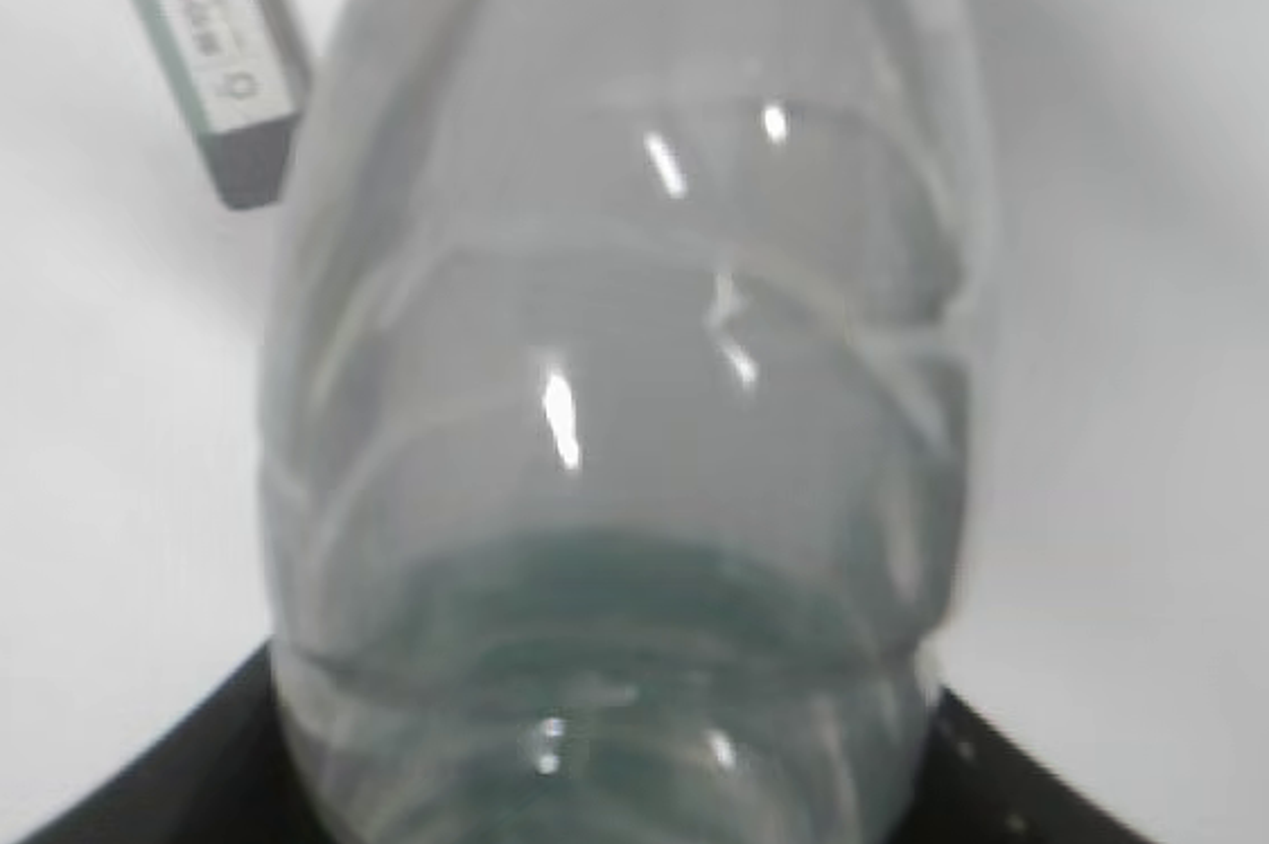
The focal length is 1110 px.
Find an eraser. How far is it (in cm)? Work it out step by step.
Pixel: (215, 46)
Opposite edges: (161, 67), (293, 20)
Apparent size = sqrt((293 - 161)**2 + (67 - 20)**2) = 140 px
Physical size ~ 2.1 cm
Depth = focal length * physical size / apparent size = 1110 * 2.1 / 140 = 16.6 cm
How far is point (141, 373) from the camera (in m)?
0.18
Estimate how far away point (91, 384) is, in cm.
18.2
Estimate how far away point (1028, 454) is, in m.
0.17
